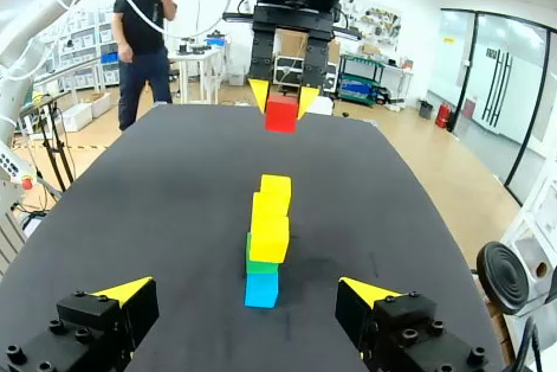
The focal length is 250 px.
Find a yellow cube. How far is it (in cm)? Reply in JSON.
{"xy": [270, 231], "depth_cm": 20.4}
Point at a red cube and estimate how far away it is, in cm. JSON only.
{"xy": [280, 116], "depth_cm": 24.3}
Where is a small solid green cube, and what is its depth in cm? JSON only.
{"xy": [252, 267], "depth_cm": 23.4}
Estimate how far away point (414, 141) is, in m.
2.64
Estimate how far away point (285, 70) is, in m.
3.39
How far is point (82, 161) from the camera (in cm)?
183.8
